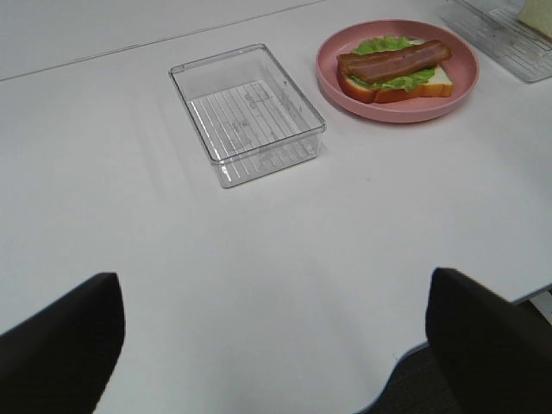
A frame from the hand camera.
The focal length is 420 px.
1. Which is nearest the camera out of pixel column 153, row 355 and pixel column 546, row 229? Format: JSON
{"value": "pixel column 153, row 355"}
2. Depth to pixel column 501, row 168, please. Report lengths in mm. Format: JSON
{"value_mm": 475}
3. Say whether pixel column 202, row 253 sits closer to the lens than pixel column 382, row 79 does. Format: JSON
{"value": true}
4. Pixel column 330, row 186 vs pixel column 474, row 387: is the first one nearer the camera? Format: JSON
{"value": false}
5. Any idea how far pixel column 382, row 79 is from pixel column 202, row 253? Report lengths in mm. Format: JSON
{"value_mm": 315}
